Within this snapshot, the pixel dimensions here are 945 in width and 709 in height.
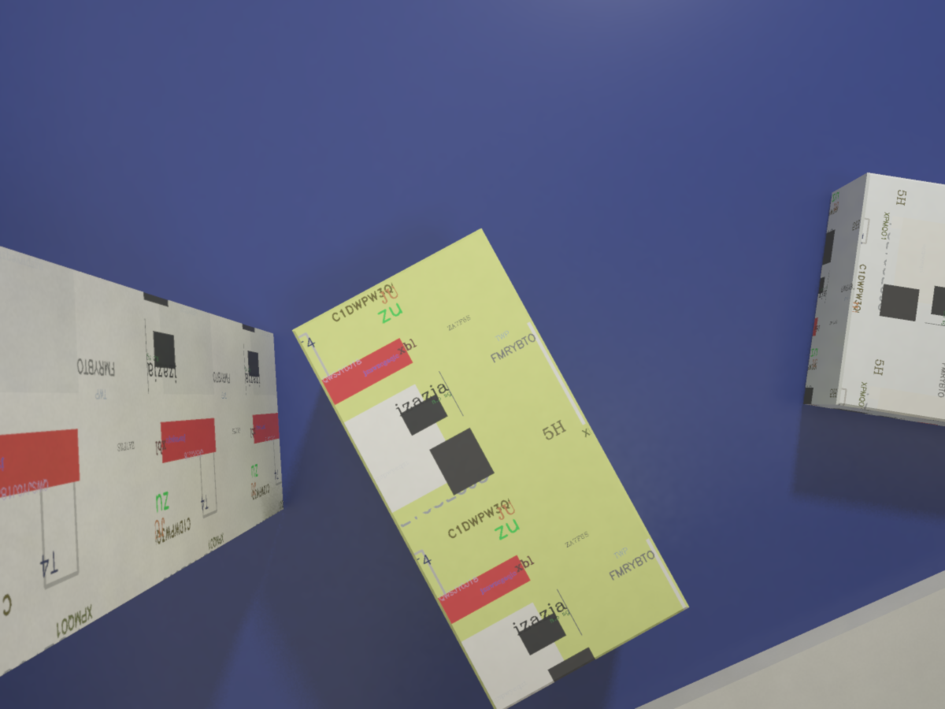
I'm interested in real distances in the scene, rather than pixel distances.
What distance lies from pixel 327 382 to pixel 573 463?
7.4cm

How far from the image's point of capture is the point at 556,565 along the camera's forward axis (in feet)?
0.780

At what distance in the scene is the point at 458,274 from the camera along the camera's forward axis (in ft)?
0.794

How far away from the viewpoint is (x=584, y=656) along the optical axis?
23.6 cm

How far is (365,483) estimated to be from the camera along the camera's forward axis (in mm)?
316

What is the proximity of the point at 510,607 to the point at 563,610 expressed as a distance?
0.015 meters

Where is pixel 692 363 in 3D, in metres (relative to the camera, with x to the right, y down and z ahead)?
(0.084, 0.003, 0.318)

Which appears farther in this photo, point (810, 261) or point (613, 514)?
point (810, 261)

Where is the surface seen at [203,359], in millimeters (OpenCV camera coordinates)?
(-75, 1, 232)

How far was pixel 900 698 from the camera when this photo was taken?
29.8 centimetres

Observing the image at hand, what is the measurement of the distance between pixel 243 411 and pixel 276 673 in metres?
0.109

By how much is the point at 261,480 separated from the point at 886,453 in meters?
0.230

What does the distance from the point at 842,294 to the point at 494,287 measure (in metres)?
0.136

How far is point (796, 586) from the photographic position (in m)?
0.314

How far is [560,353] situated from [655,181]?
0.076 metres

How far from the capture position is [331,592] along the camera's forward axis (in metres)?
0.314

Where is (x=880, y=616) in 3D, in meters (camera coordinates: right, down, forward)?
(0.146, 0.094, 0.300)

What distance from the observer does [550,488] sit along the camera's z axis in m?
0.239

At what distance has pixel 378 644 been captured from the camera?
1.026 ft

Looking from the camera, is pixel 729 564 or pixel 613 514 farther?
pixel 729 564

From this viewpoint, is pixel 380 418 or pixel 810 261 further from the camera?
pixel 810 261
